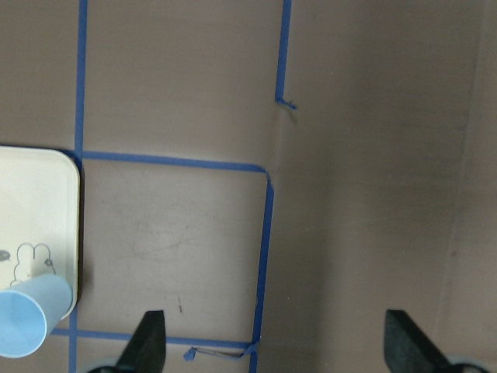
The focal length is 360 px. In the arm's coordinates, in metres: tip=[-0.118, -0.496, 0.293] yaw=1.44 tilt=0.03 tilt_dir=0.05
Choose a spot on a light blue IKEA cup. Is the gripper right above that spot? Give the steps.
Light blue IKEA cup: pixel (33, 305)
Going straight down, the gripper lands at: (259, 201)
Gap right in the image ≈ -0.274 m
Gap up in the image ≈ -0.118 m
Image right, in the arm's axes = (cos(yaw), sin(yaw)) = (cos(1.44), sin(1.44)) = (0.130, 0.991)
Image up, in the arm's axes = (-sin(yaw), cos(yaw)) = (-0.991, 0.130)
Move = gap right · image right + gap up · image up = -0.274 · (0.130, 0.991) + (-0.118) · (-0.991, 0.130) = (0.081, -0.287) m
New position = tip + move = (-0.118, -0.496) + (0.081, -0.287) = (-0.037, -0.783) m
Length of the move = √(0.081² + (-0.287)²) = 0.298 m
Lined up (within 0.02 m)? 0.298 ≥ 0.02, so no
